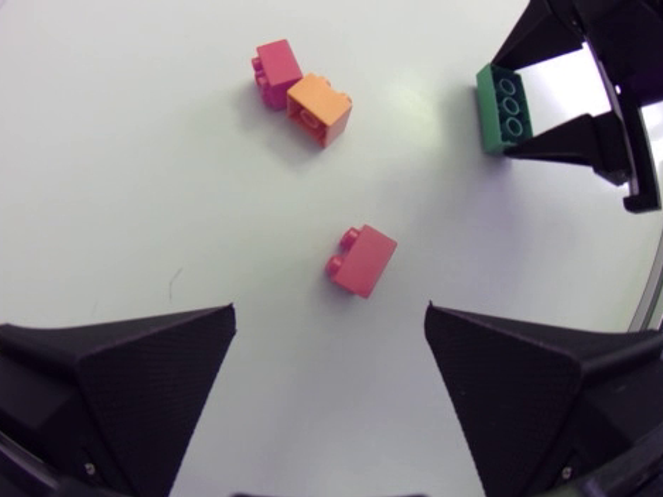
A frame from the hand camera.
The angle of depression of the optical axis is 83°.
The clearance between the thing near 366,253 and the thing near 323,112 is 0.051 m.
